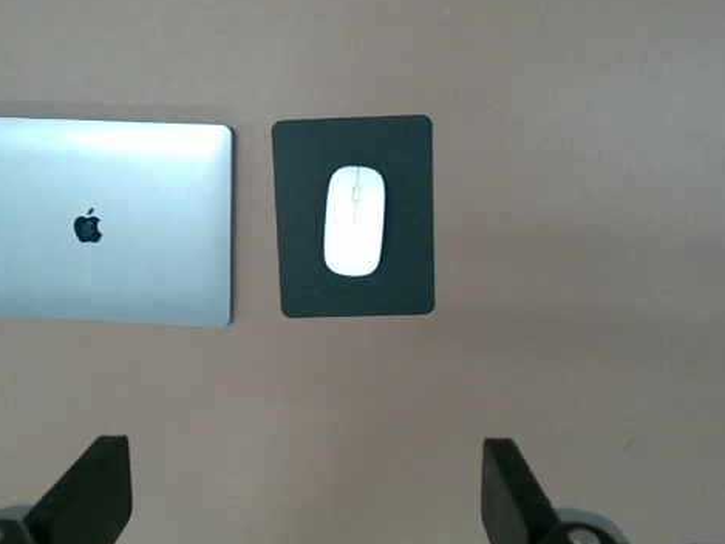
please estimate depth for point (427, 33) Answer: Approx. 588 mm.
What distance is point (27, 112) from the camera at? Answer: Approx. 600 mm.
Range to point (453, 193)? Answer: Approx. 622 mm.
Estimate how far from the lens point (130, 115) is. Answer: Approx. 602 mm.
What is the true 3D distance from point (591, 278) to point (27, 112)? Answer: Approx. 616 mm.
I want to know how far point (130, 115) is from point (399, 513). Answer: Approx. 528 mm.
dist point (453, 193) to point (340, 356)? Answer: Approx. 212 mm.
